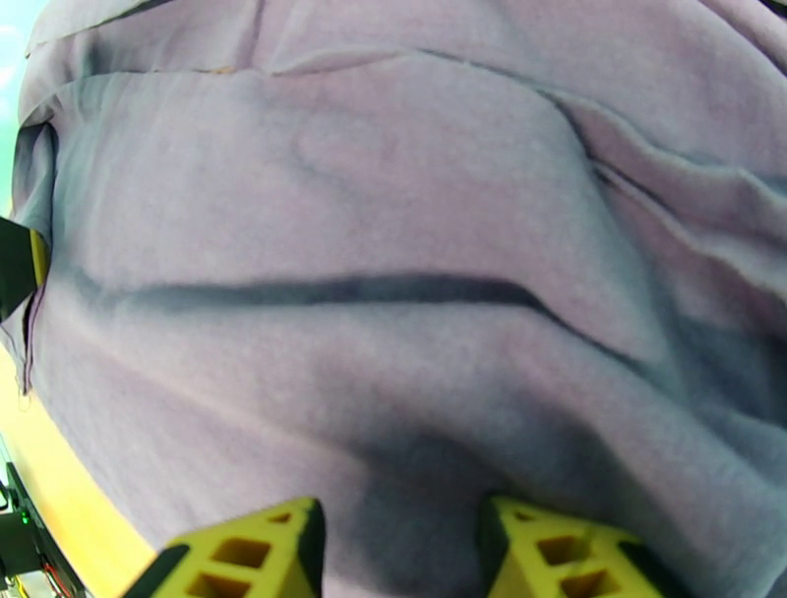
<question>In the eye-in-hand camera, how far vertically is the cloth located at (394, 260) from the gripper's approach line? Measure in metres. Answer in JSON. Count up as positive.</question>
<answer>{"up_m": 0.049}</answer>
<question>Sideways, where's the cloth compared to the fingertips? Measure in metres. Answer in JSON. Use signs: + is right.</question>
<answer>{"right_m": -0.004}</answer>
